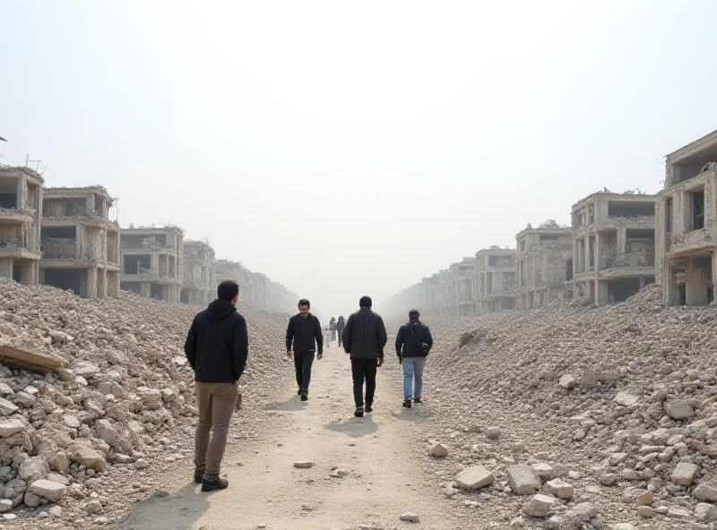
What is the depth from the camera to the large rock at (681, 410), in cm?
644.1
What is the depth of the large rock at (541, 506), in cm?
466.8
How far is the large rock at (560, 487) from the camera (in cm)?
498.8
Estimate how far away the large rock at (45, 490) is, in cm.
492.2
